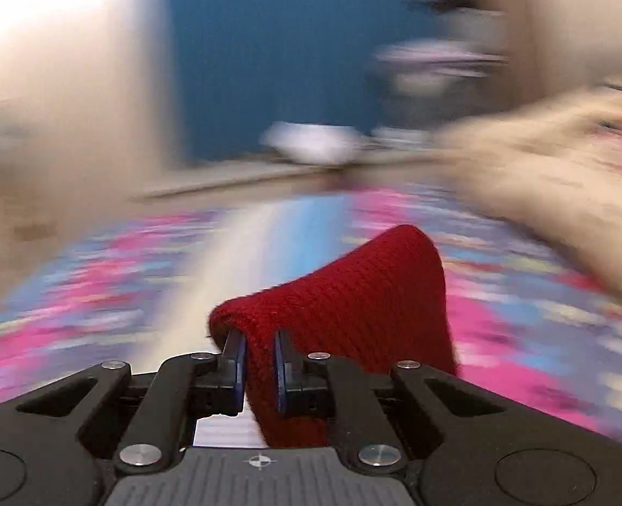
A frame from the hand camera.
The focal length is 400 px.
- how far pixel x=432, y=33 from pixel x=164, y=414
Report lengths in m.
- 2.69 meters
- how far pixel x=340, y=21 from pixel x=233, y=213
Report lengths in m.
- 1.62 meters
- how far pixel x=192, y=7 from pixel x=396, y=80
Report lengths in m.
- 1.31 meters
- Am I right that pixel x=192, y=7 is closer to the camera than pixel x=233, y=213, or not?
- no
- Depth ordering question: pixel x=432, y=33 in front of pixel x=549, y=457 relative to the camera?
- no
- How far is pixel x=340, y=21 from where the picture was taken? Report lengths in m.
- 2.16 meters
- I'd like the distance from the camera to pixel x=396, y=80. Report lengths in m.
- 2.00 meters
